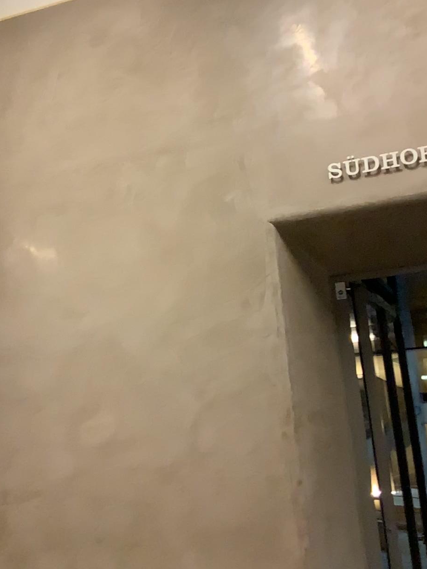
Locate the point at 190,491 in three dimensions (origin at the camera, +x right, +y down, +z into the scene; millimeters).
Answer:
(-108, 942, 3415)

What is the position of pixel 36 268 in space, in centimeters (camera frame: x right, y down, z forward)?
(-93, -8, 388)

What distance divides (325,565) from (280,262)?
1.37 metres

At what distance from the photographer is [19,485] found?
3.69 m

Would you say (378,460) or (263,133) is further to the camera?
(378,460)

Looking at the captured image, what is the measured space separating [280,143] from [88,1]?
1.46 m

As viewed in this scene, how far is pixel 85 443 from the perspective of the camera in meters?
3.62

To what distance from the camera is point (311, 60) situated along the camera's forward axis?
359cm

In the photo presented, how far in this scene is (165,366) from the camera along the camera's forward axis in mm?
3563

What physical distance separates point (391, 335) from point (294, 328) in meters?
1.41

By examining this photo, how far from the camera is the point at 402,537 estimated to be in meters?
4.49

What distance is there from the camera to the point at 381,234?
3573 mm

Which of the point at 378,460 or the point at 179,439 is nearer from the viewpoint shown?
the point at 179,439

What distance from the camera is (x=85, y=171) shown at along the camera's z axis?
12.7ft

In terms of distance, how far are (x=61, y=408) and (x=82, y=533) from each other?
598 mm

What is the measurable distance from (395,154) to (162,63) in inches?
52.0

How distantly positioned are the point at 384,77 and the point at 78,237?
1.71 metres

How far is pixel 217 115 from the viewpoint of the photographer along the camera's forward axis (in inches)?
146

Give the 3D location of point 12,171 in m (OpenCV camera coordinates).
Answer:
(-1.11, -0.62, 4.03)

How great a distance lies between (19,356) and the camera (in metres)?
3.82
